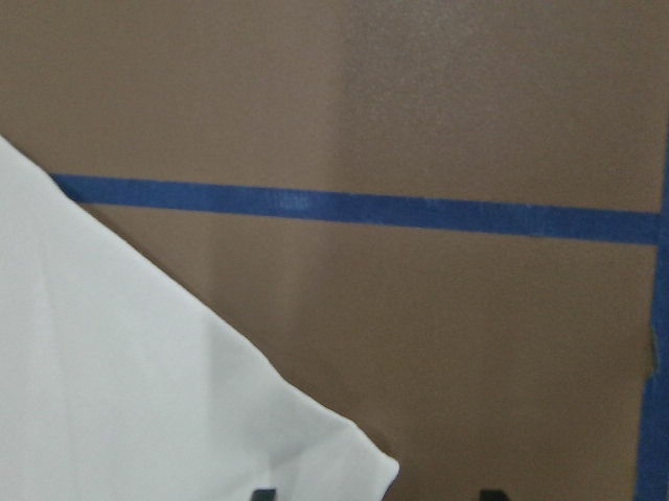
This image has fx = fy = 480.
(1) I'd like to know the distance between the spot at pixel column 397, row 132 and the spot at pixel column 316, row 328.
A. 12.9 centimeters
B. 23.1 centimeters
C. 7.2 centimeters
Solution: C
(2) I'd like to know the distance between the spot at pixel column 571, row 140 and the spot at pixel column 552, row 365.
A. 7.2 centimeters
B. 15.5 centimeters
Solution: A
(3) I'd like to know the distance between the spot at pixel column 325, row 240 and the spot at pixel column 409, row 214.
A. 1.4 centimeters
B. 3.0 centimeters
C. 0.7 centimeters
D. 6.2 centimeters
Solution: B
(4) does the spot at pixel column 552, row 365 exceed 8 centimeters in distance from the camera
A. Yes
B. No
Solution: A
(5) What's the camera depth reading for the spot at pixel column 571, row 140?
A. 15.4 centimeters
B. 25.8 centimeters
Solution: A
